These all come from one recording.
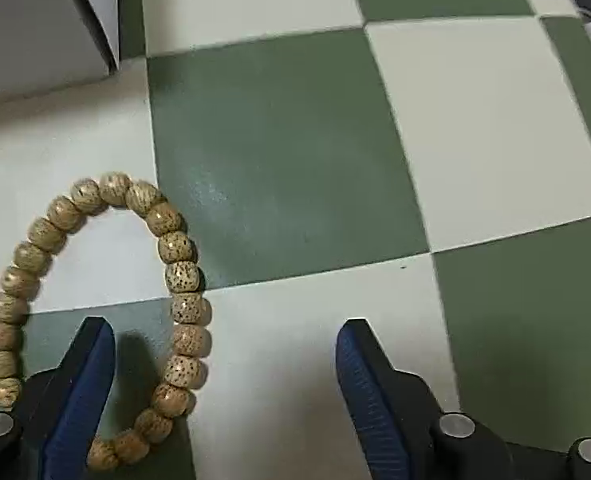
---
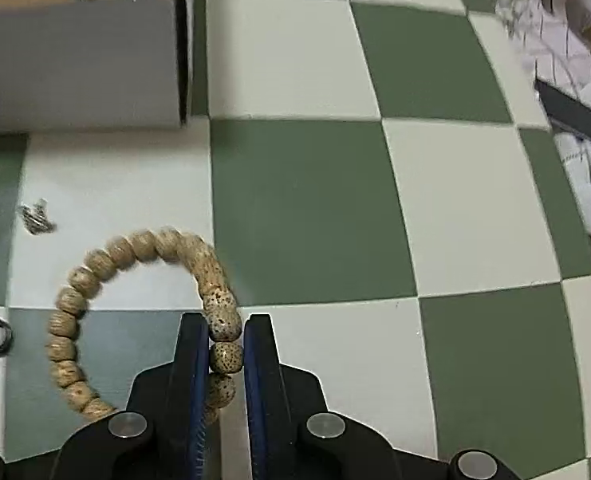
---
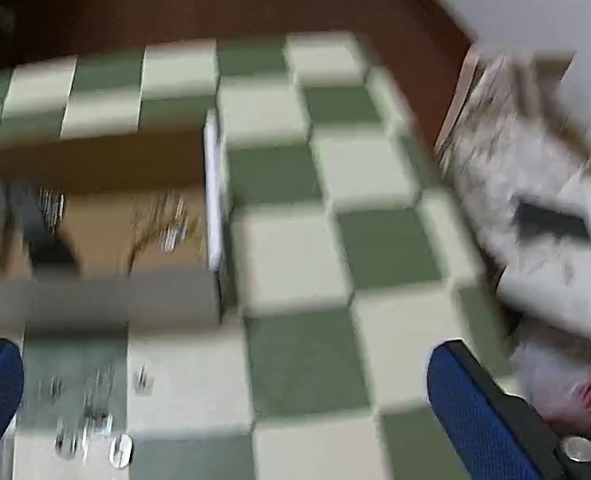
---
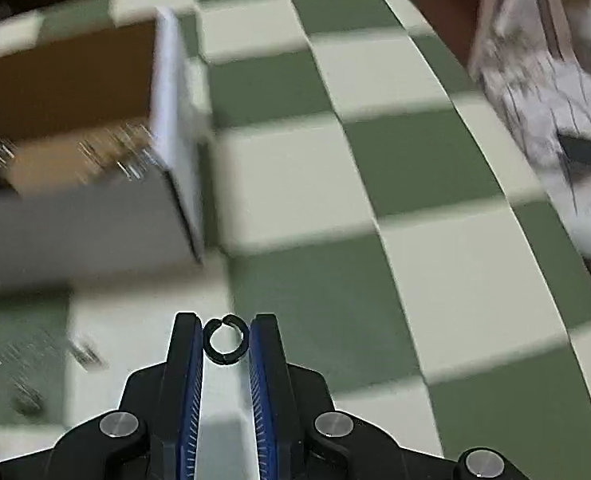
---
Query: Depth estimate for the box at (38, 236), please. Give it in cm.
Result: approx. 18.3 centimetres
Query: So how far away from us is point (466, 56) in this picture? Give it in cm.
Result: approx. 100.0 centimetres
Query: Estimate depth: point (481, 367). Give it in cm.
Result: approx. 19.0 centimetres
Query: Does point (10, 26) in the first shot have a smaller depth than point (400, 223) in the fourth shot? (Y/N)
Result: Y
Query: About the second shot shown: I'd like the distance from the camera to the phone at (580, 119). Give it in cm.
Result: approx. 55.4 centimetres
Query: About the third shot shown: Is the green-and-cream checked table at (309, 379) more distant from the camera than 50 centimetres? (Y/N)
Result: N
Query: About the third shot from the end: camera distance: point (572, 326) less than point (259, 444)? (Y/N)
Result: N
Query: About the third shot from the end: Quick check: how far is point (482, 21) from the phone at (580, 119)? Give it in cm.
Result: approx. 41.0 centimetres
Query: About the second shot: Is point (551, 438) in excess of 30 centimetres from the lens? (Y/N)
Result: N
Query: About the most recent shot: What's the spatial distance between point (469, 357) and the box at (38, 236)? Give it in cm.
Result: approx. 18.6 centimetres
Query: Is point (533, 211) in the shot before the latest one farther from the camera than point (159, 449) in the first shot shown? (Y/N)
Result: Y
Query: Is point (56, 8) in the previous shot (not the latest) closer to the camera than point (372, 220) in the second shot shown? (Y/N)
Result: N
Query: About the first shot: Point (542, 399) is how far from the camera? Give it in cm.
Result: approx. 12.8 centimetres
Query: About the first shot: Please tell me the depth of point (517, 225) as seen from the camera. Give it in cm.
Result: approx. 13.9 centimetres
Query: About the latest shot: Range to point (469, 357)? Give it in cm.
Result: approx. 19.3 centimetres
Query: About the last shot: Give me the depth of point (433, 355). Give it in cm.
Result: approx. 19.4 centimetres
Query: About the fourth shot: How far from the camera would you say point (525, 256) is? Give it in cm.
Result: approx. 21.8 centimetres
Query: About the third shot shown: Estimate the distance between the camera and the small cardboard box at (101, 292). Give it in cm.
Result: approx. 25.9 centimetres
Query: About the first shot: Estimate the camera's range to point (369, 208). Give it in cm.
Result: approx. 13.7 centimetres
